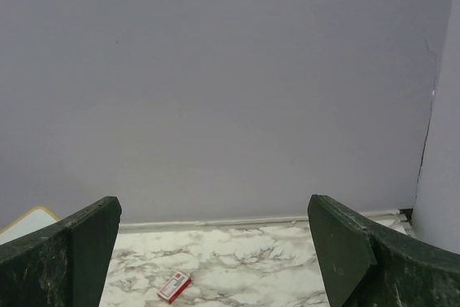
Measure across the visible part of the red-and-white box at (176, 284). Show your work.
Real size ≈ 6.9 cm
Opposite edges: (163, 298), (186, 274)
Apparent size = √((186 − 163)² + (298 − 274)²) = 33 px
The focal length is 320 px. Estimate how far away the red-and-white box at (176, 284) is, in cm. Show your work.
Depth = focal length × real size ÷ apparent size = 320 × 6.9 ÷ 33 = 66.9 cm
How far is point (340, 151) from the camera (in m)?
0.747
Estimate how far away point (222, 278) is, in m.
0.723
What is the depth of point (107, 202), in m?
0.135
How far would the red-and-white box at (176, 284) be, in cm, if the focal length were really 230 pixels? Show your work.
Depth = focal length × real size ÷ apparent size = 230 × 6.9 ÷ 33 = 48.1 cm
